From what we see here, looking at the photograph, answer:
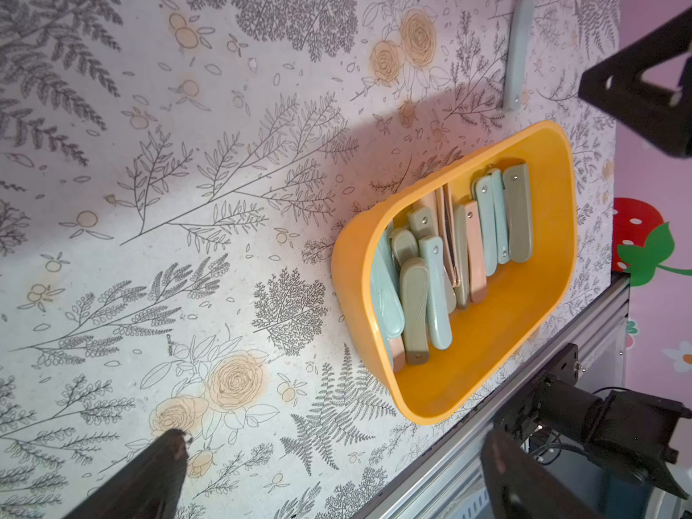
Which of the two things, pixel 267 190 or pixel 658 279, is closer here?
pixel 267 190

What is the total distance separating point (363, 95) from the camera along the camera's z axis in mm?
234

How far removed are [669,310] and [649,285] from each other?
48 millimetres

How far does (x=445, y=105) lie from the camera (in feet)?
0.910

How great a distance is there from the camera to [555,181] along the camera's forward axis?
11.30 inches

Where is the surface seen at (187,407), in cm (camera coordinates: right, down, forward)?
(-10.5, 9.3, 19.4)

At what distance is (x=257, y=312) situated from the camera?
0.692 feet

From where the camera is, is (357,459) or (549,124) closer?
(549,124)

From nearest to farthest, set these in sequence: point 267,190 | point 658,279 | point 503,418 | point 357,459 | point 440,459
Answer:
point 267,190, point 357,459, point 440,459, point 503,418, point 658,279

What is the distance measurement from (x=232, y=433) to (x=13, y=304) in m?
0.145

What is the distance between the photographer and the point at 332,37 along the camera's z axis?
21.6 centimetres

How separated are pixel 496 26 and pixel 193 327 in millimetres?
365

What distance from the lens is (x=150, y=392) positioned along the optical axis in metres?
0.182

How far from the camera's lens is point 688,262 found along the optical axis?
490mm

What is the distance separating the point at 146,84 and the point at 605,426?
0.527 m

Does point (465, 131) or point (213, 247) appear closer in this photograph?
point (213, 247)

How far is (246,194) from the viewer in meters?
0.198

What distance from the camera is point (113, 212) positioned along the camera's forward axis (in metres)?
0.163

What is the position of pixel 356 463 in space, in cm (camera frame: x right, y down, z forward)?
(1.0, 18.1, 27.6)

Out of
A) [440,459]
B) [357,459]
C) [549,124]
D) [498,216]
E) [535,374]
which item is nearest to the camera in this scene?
[549,124]

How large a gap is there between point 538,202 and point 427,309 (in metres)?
0.163

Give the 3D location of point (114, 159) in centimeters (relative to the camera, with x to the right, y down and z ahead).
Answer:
(-12.5, -5.0, 16.1)

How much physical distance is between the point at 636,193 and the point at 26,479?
30.78 inches
